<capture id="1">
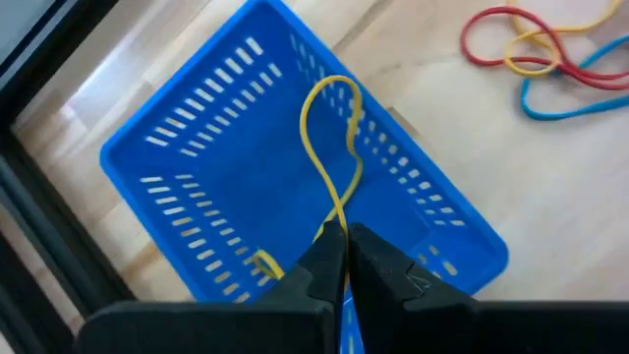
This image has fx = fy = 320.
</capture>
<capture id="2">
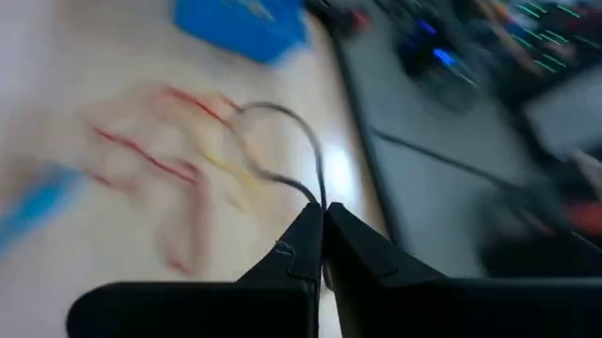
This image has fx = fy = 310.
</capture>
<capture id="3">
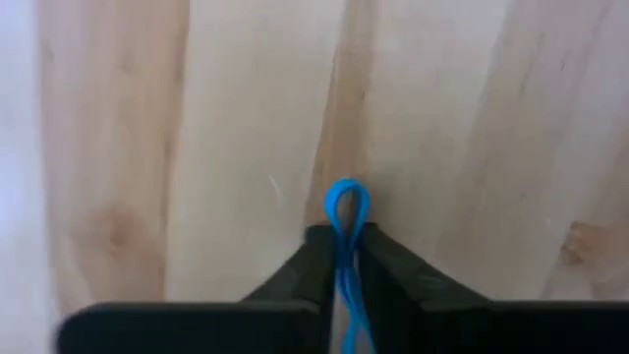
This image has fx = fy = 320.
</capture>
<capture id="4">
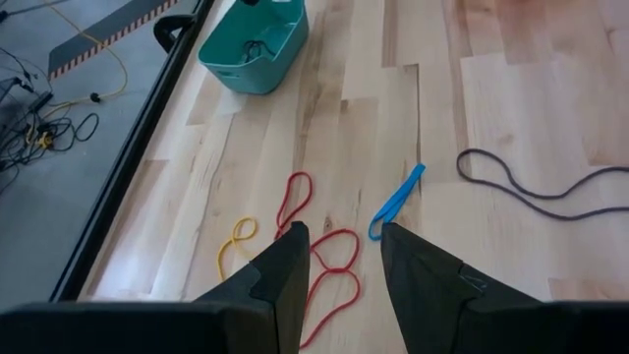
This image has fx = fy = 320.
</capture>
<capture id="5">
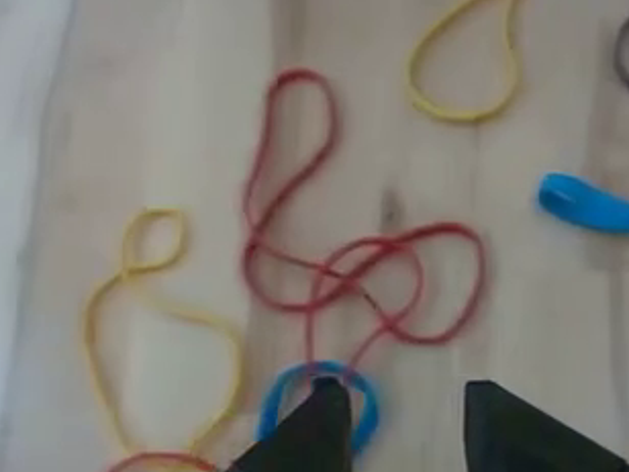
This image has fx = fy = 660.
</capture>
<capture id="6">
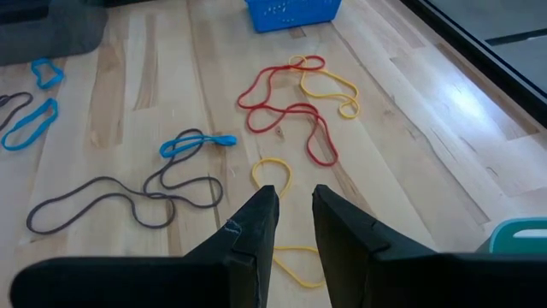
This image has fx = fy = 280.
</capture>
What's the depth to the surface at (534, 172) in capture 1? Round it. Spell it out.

Seven inches.

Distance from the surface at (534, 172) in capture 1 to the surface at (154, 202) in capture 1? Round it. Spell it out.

Eight inches.

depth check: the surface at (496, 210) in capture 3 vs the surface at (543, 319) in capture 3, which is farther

The surface at (496, 210) in capture 3.

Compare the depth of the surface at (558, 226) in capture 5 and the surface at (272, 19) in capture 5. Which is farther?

The surface at (272, 19) in capture 5.

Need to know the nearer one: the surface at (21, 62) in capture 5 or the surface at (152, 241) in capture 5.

The surface at (152, 241) in capture 5.

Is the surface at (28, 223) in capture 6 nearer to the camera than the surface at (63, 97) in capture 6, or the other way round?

The surface at (28, 223) in capture 6.

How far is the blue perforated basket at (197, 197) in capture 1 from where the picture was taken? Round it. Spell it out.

Seven inches.

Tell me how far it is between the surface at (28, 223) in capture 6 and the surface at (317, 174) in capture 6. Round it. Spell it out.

Eleven inches.

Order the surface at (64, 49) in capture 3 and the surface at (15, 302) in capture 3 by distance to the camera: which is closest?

The surface at (64, 49) in capture 3.

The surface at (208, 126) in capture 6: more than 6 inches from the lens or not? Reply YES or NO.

YES.

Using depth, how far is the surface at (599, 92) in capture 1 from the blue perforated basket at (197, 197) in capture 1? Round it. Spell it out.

Nine inches.

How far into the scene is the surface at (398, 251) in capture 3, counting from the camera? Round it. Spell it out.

Three inches.

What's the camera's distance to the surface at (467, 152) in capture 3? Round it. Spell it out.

Four inches.

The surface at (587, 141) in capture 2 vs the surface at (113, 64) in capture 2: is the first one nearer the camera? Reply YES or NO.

NO.

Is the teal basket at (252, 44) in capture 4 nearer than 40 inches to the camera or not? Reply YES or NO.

YES.

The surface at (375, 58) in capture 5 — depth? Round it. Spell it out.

Ten inches.

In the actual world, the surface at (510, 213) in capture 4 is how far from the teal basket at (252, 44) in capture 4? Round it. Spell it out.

Sixteen inches.

